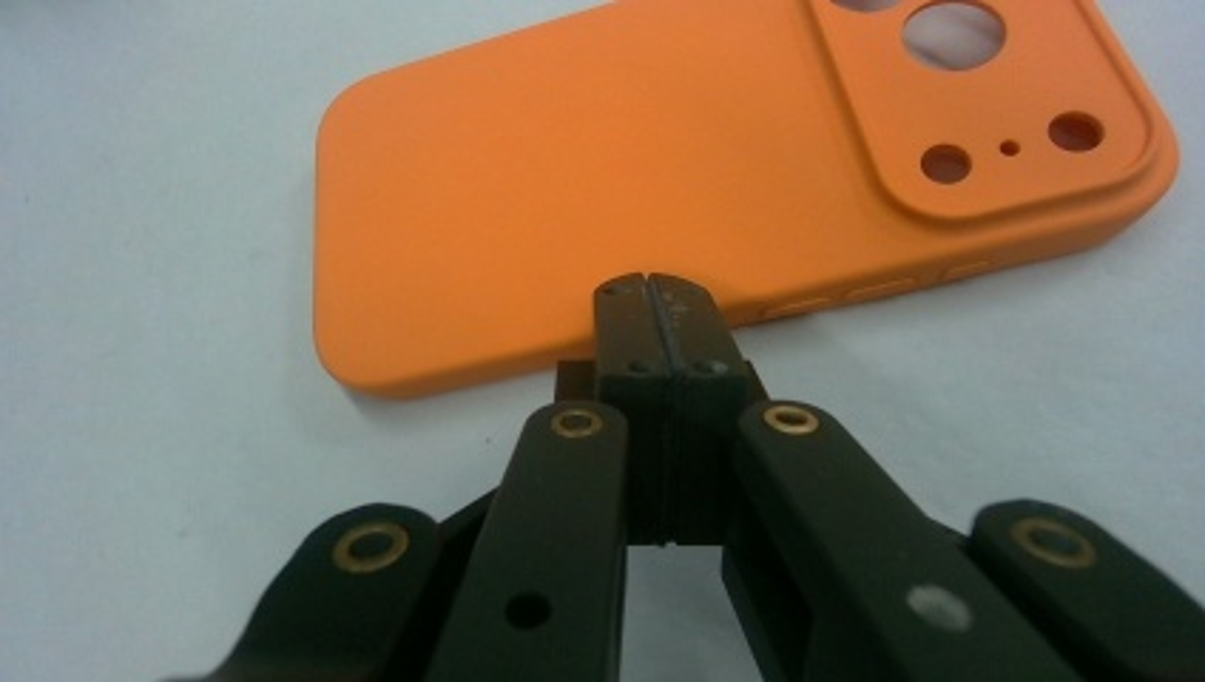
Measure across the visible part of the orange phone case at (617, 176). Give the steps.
Physical size ~ 14.9 cm
Edges: (314, 241), (1129, 68)
Apparent size = sqrt((1129 - 314)**2 + (241 - 68)**2) = 833 px
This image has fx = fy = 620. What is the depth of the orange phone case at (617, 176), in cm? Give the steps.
Distance from the camera = focal length * physical size / apparent size = 620 * 14.9 / 833 = 11.1 cm
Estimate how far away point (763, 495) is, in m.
0.064
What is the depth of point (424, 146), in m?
0.119
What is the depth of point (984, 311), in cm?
10.4
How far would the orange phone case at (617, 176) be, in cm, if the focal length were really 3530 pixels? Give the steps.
Distance from the camera = focal length * physical size / apparent size = 3530 * 14.9 / 833 = 63.1 cm
